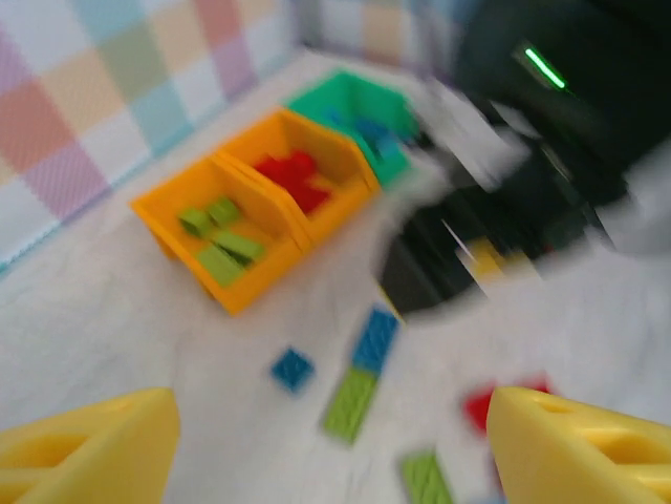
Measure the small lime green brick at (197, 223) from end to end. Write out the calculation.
Physical size ≈ 3.9 cm
Endpoints: (185, 211), (207, 233)
Size in the image = √((207 − 185)² + (233 − 211)²) = 31 px
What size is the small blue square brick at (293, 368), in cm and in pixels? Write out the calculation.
Physical size ≈ 3.3 cm
Endpoints: (281, 383), (304, 357)
Size in the image = √((304 − 281)² + (383 − 357)²) = 35 px
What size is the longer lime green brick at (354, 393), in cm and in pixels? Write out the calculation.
Physical size ≈ 6.3 cm
Endpoints: (336, 436), (364, 371)
Size in the image = √((364 − 336)² + (436 − 371)²) = 71 px
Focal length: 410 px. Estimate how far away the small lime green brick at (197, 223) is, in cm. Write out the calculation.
Depth = focal length × physical size / size in the image = 410 × 3.9 / 31 = 51.6 cm
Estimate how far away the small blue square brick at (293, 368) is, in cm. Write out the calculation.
Depth = focal length × physical size / size in the image = 410 × 3.3 / 35 = 38.7 cm
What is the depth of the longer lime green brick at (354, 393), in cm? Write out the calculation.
Depth = focal length × physical size / size in the image = 410 × 6.3 / 71 = 36.4 cm
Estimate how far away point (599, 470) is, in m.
0.058
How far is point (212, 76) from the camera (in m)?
0.717
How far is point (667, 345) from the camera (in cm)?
39.1
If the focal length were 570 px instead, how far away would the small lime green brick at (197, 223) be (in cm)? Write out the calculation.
Depth = focal length × physical size / size in the image = 570 × 3.9 / 31 = 71.7 cm
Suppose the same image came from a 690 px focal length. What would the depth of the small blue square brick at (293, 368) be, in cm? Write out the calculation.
Depth = focal length × physical size / size in the image = 690 × 3.3 / 35 = 65.1 cm
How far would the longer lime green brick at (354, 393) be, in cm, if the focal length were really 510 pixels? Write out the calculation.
Depth = focal length × physical size / size in the image = 510 × 6.3 / 71 = 45.3 cm
